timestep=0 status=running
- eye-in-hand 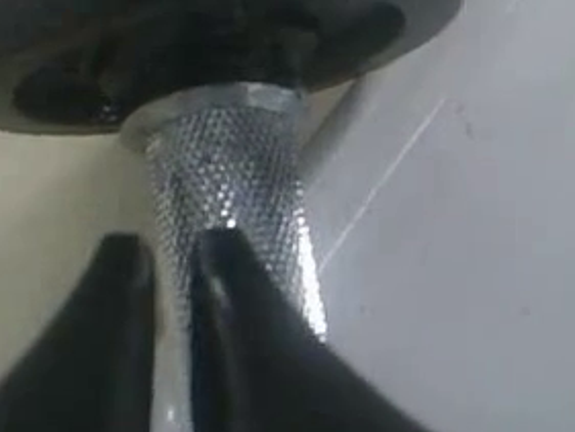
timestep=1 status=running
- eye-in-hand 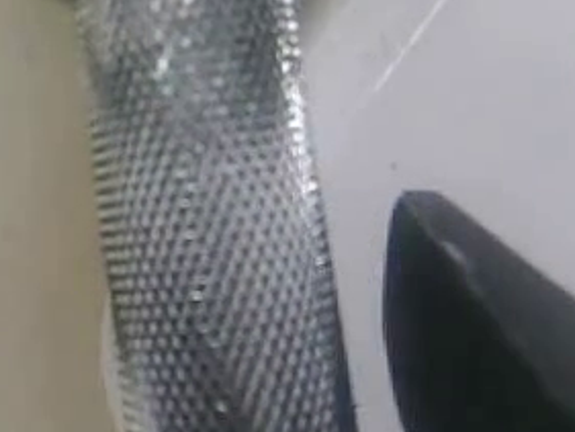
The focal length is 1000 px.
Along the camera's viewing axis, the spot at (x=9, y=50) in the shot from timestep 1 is 16 centimetres out.
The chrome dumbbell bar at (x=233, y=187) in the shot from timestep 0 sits 15 centimetres from the camera.
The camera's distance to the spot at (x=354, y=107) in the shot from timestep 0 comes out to 21 centimetres.
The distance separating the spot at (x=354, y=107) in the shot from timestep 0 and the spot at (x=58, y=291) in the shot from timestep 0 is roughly 7 centimetres.
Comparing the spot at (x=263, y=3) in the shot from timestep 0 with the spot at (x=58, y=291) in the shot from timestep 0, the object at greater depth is the spot at (x=58, y=291) in the shot from timestep 0.
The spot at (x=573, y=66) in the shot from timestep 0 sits 21 centimetres from the camera.
